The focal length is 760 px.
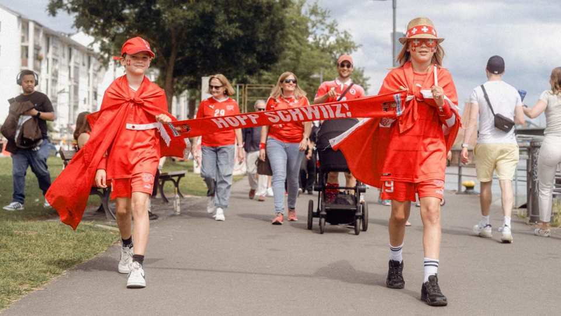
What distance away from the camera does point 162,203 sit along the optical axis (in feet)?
43.7

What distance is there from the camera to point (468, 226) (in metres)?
10.7

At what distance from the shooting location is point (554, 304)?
5.36m

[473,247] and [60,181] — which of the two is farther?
[473,247]

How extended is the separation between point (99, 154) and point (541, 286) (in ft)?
12.0

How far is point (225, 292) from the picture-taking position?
5.60 m

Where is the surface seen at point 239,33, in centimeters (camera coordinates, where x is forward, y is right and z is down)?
(2870, -155, -470)

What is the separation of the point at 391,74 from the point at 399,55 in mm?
161

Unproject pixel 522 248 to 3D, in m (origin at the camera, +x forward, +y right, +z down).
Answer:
(8.27, 2.62, 0.99)

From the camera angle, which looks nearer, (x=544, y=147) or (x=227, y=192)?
(x=544, y=147)

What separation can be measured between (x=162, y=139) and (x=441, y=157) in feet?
7.66

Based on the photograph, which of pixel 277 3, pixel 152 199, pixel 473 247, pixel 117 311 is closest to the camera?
pixel 117 311

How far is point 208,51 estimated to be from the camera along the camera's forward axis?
3025 centimetres

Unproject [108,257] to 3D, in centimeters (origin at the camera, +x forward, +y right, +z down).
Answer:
(710, -160, 92)

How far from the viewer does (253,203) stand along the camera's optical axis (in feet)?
46.2

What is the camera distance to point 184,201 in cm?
1414

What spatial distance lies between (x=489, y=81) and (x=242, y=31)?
20.9 meters

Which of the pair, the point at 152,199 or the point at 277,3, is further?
the point at 277,3

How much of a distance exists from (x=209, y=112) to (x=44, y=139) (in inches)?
102

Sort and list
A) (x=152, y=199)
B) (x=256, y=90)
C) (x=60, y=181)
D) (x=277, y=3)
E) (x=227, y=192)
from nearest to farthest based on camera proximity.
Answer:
(x=60, y=181), (x=227, y=192), (x=152, y=199), (x=277, y=3), (x=256, y=90)

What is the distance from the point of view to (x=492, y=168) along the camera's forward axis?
9070 millimetres

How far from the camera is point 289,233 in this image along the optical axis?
9312 mm

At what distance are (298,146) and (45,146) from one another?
385cm
